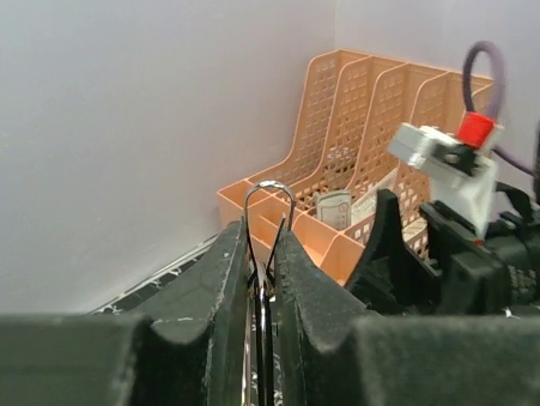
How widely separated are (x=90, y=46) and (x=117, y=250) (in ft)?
1.05

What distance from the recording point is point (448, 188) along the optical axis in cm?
29.9

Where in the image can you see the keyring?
(270, 199)

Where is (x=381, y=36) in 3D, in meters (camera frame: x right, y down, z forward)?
(0.198, -0.295, 0.816)

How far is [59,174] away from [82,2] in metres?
0.23

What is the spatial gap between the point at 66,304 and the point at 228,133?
382 mm

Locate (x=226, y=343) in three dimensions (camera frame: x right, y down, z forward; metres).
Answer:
(-0.008, 0.025, 0.086)

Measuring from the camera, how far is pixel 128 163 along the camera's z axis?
0.72 metres

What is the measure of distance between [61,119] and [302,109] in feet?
1.44

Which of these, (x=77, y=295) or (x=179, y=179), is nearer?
(x=77, y=295)

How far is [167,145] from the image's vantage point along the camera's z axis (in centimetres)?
75.7

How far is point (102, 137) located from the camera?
2.229ft

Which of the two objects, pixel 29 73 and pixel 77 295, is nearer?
pixel 29 73

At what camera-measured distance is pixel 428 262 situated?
343mm

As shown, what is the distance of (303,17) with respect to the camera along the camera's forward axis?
32.98 inches

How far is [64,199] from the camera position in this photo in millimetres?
672

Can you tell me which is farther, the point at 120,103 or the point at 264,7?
the point at 264,7

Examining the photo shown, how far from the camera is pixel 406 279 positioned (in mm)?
373
